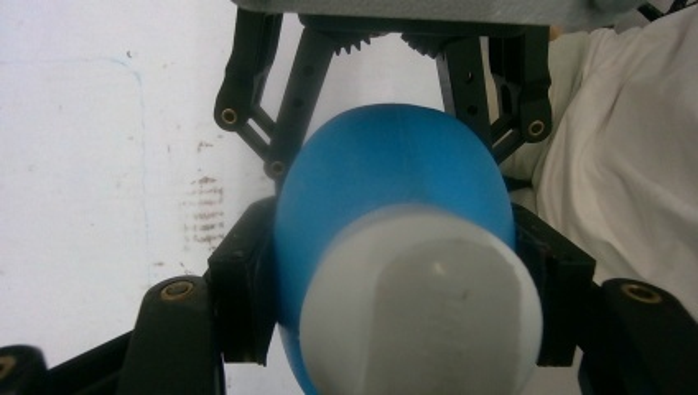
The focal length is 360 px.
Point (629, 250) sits 34.5 centimetres from the camera.
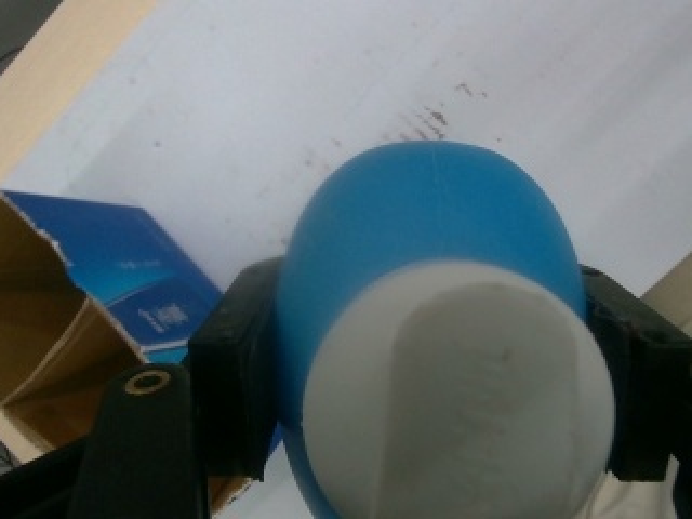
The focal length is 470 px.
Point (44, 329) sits 39.4 centimetres from the camera.
